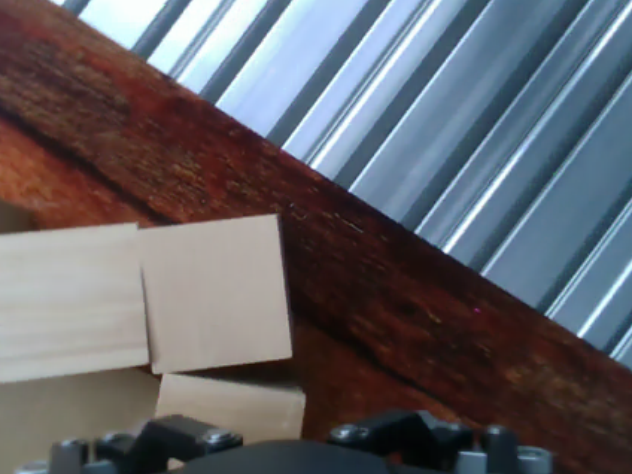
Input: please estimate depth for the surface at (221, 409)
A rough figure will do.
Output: 27 cm.
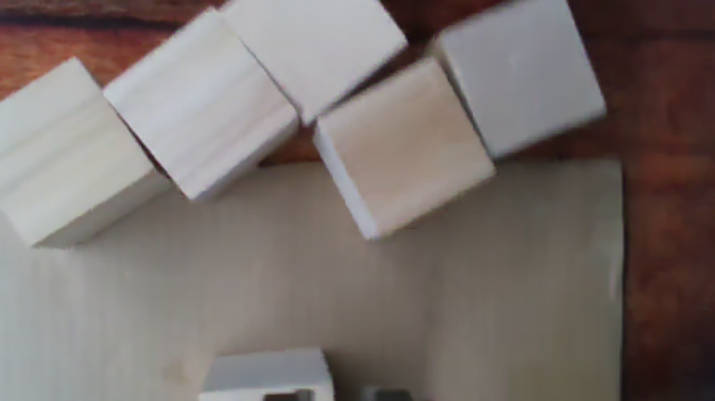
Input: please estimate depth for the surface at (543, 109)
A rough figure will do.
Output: 33 cm.
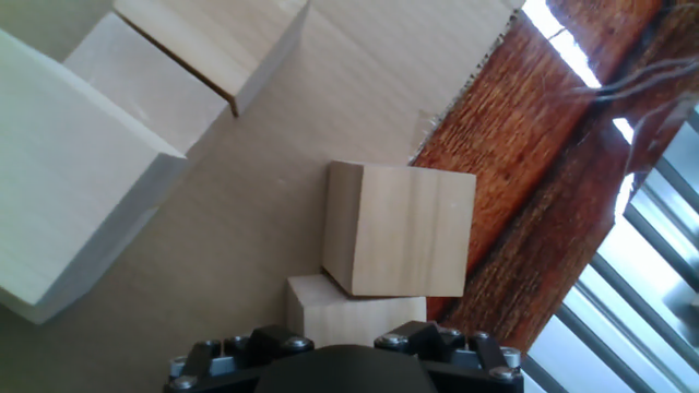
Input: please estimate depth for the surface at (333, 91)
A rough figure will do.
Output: 28 cm.
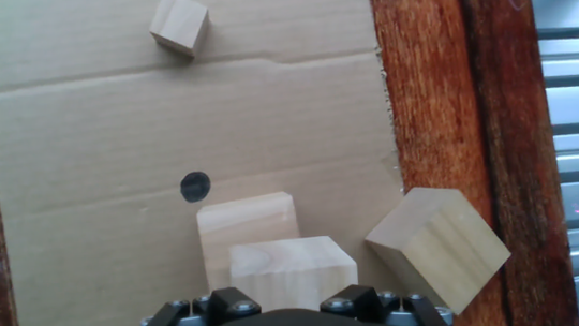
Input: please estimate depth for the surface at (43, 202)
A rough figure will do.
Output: 34 cm.
